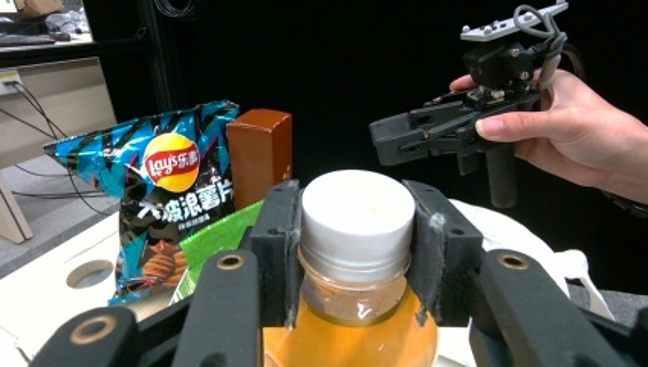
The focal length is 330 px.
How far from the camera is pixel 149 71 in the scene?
1.25 metres

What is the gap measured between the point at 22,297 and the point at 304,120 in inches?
36.40

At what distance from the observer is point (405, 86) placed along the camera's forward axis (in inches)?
39.17

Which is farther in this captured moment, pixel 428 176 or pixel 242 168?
pixel 428 176

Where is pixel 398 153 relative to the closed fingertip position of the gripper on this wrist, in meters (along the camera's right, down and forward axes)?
(0.051, -0.032, 0.161)

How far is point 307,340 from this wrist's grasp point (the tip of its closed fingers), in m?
0.05

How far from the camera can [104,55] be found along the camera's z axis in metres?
1.05

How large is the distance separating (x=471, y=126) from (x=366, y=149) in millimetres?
898

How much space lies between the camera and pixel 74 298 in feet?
1.22

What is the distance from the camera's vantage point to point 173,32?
3.936 feet

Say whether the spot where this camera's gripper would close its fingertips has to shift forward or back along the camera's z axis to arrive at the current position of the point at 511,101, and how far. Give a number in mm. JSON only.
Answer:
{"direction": "forward", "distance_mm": 140}

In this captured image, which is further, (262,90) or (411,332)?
(262,90)

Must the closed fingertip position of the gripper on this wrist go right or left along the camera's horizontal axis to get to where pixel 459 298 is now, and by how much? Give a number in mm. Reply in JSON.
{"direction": "right", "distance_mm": 20}

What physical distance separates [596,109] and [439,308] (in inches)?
10.04

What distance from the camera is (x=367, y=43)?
982mm

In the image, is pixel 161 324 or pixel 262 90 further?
pixel 262 90

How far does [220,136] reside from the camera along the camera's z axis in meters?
0.35

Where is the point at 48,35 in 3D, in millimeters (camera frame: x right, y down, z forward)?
(-1209, -647, 1443)

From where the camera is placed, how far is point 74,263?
1.373 ft

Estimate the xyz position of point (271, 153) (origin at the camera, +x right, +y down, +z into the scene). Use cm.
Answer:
(-5.1, -2.9, 32.1)

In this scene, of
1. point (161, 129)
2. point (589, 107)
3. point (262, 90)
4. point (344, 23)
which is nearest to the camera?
point (589, 107)

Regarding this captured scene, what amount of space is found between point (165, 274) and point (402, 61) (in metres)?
0.86

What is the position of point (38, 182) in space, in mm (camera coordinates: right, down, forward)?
(-1525, -5, 1759)

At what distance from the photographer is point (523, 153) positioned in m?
0.30

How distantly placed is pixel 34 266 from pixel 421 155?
480 millimetres

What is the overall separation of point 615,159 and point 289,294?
279 mm

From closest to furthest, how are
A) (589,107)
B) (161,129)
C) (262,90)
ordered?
(589,107) → (161,129) → (262,90)
